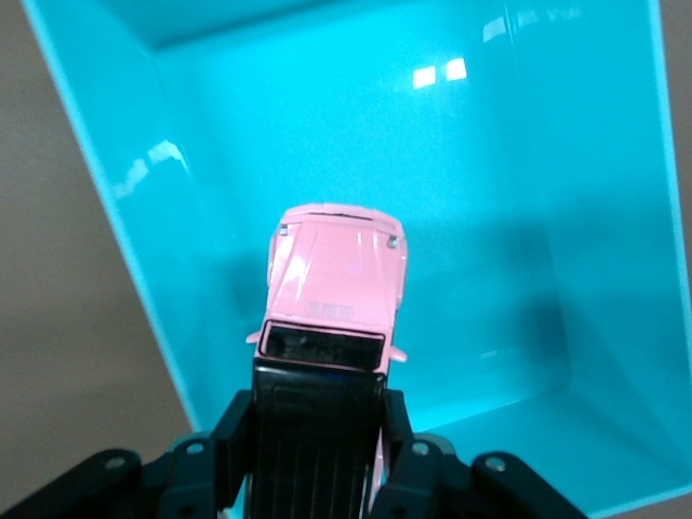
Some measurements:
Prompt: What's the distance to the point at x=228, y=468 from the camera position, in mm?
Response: around 124 mm

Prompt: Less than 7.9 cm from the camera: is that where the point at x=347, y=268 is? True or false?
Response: false

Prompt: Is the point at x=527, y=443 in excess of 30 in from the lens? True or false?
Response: false

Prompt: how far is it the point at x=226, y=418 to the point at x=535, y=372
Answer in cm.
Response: around 23.6 cm

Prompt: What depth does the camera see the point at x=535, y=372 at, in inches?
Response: around 11.6 in

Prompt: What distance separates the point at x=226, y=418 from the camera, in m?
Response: around 0.135 m

